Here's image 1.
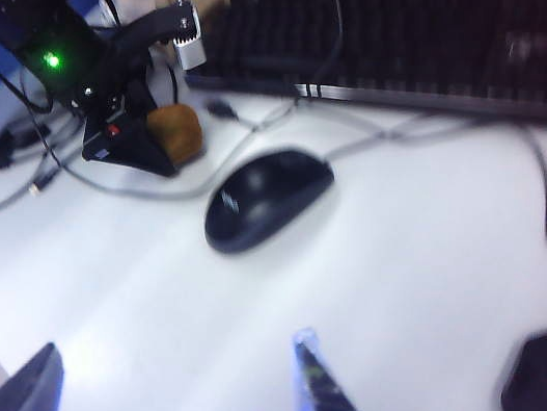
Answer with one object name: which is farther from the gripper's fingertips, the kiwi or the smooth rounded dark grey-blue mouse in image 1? kiwi
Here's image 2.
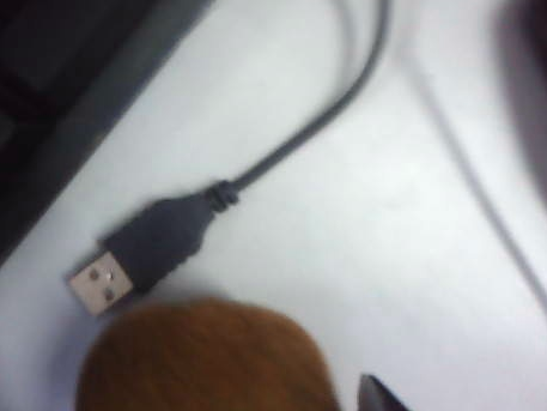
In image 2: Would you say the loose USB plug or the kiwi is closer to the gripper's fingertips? kiwi
